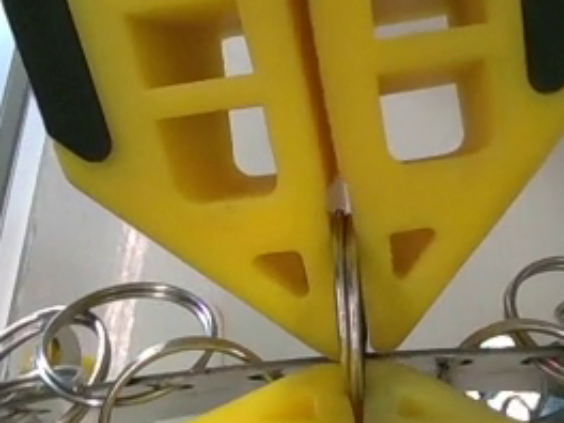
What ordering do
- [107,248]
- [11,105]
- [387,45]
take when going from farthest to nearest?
[11,105] → [107,248] → [387,45]

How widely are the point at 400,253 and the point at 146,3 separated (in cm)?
3.7

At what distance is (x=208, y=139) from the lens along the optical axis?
0.090 metres

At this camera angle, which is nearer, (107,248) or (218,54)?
(218,54)

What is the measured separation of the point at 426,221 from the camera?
85 millimetres

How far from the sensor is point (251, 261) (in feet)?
0.289

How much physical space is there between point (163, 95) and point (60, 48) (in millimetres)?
11

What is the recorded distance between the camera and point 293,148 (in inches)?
3.25

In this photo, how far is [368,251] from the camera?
87mm

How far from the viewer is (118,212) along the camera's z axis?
0.087 meters

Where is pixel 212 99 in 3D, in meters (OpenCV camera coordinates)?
(-0.007, -0.011, 0.081)

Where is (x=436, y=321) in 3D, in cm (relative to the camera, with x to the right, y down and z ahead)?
(4.6, 3.2, 25.0)

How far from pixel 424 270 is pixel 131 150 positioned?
32 mm

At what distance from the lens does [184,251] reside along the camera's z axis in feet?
0.290

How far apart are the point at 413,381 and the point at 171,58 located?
1.60 inches

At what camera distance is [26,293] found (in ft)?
0.892

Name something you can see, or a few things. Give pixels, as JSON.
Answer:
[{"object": "keyring", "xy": [347, 349]}]

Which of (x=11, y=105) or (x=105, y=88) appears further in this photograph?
(x=11, y=105)
